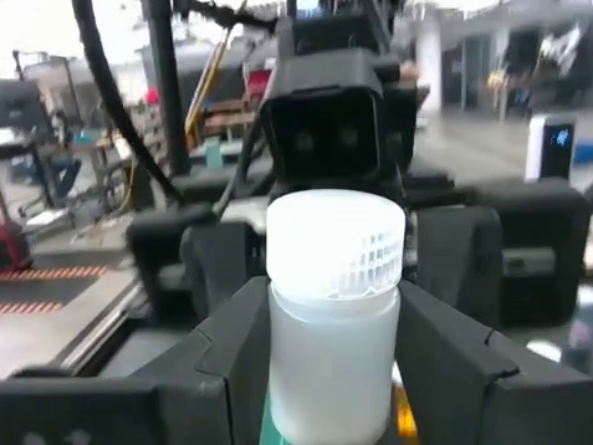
Need the closer of the spot at (x=68, y=157) and the spot at (x=47, y=270) to the camera. Reply in plain English.
Going with the spot at (x=47, y=270).

Estimate the camera's range to the spot at (x=255, y=419). Reply in plain English.
I'd say 0.08 metres.

For the spot at (x=515, y=35) and the spot at (x=85, y=246), which is farther from the camera? Reply in plain English.
The spot at (x=515, y=35) sits farther back.

What distance is the spot at (x=240, y=240) from the camera at? Reply in plain English.
It's about 0.16 metres away.

Please report the distance between the lens and the spot at (x=21, y=60). Reply in plain English.
About 4.09 metres from the camera.

Report the point-to-point distance between the spot at (x=47, y=270) and the spot at (x=85, y=246). Reply in plain English.
I'd say 0.44 metres.

How much distance lies between the spot at (x=68, y=157) and the spot at (x=240, y=240), point to point? Reply in plain English.
Around 4.38 metres.

